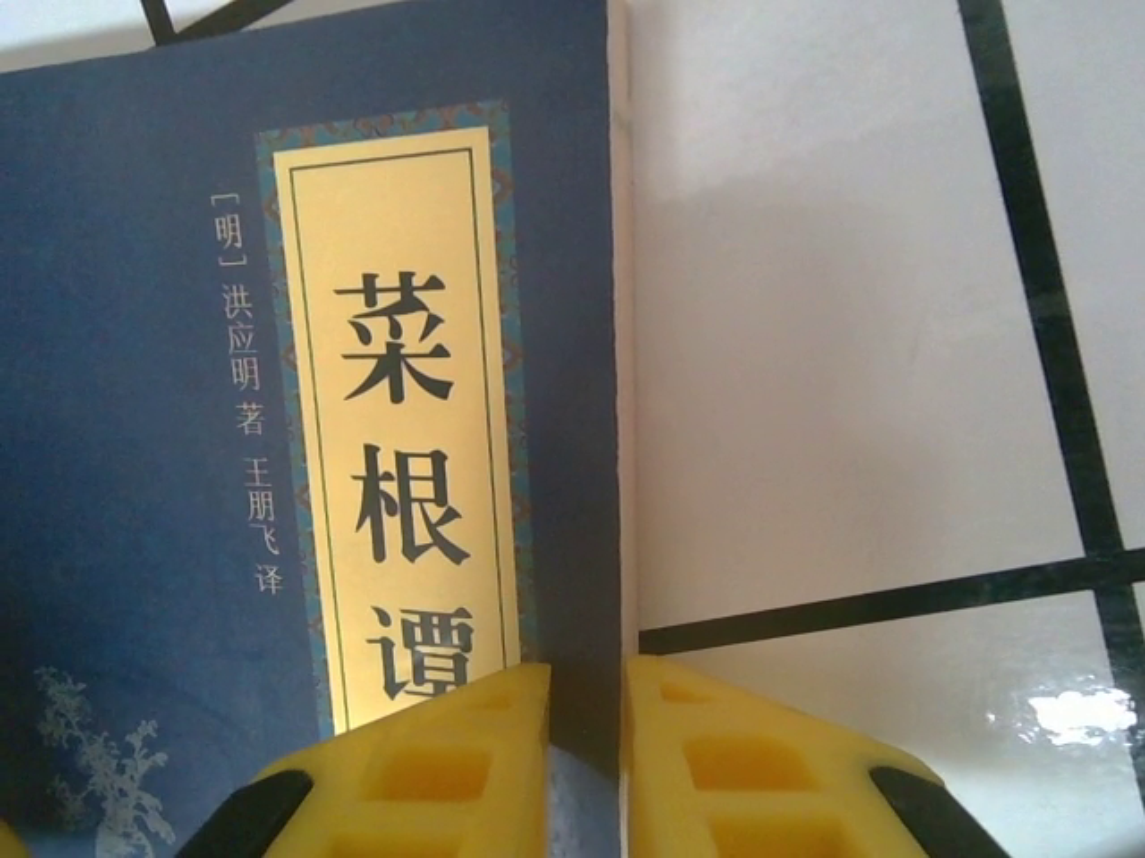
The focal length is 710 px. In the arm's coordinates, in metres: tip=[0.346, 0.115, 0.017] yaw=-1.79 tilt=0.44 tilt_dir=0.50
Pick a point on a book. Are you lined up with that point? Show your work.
Book: at (315, 311)
Going straight down, the gripper lands at: (587, 697)
Error right in the picture ≈ -0.035 m
Error up in the picture ≈ 0.052 m
Picture right, in the arm's axes = (cos(yaw), sin(yaw)) = (cos(-1.79), sin(-1.79)) = (-0.217, -0.976)
Picture up, in the arm's axes = (-sin(yaw), cos(yaw)) = (0.976, -0.217)
Move = error right * picture right + error up * picture up = -0.035 * (-0.217, -0.976) + 0.052 * (0.976, -0.217) = (0.058, 0.023) m
Goal = tip + move = (0.346, 0.115) + (0.058, 0.023) = (0.404, 0.138) m
Length of the move = sqrt(0.058^2 + 0.023^2) = 0.062 m
Lined up (within 0.02 m)? 0.062 >= 0.02, so no
